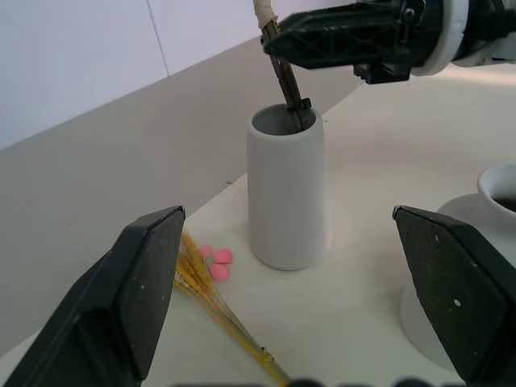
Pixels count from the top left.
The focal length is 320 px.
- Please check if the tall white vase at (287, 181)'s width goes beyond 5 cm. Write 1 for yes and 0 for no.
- 1
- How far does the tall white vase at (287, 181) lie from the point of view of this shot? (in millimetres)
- 237 mm or so.
